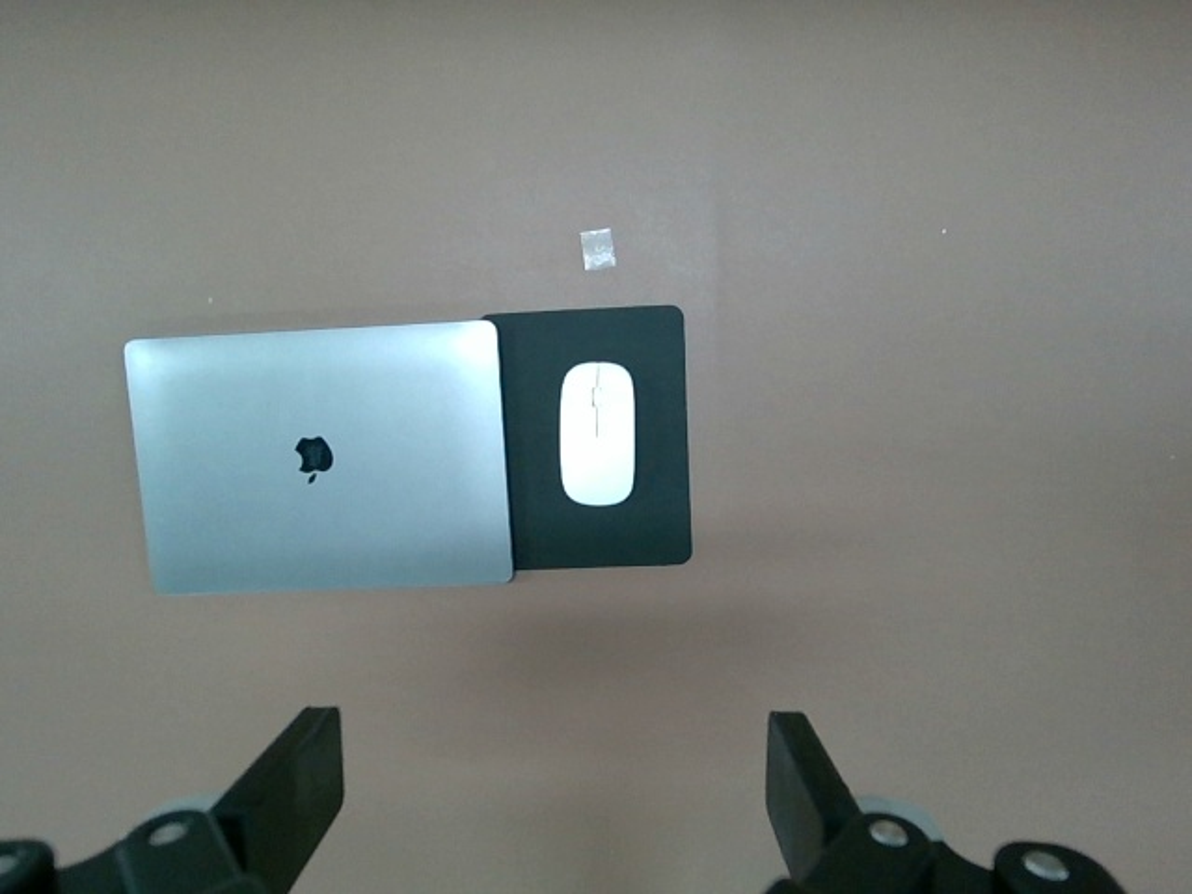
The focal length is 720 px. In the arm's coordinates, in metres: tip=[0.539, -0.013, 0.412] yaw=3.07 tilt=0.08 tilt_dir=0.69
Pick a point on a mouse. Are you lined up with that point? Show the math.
Mouse: pixel (598, 433)
Spot straight below the gripper: (617, 460)
Error right in the image ≈ -0.015 m
Error up in the image ≈ 0.022 m
Image right, in the arm's axes = (cos(yaw), sin(yaw)) = (cos(3.07), sin(3.07)) = (-0.997, 0.072)
Image up, in the arm's axes = (-sin(yaw), cos(yaw)) = (-0.072, -0.997)
Move = error right * image right + error up * image up = -0.015 * (-0.997, 0.072) + 0.022 * (-0.072, -0.997) = (0.013, -0.023) m
Goal = tip + move = (0.539, -0.013) + (0.013, -0.023) = (0.552, -0.036) m
Distance to move = sqrt(0.013^2 + (-0.023)^2) = 0.026 m
Lined up (within 0.02 m)? 0.026 >= 0.02, so no
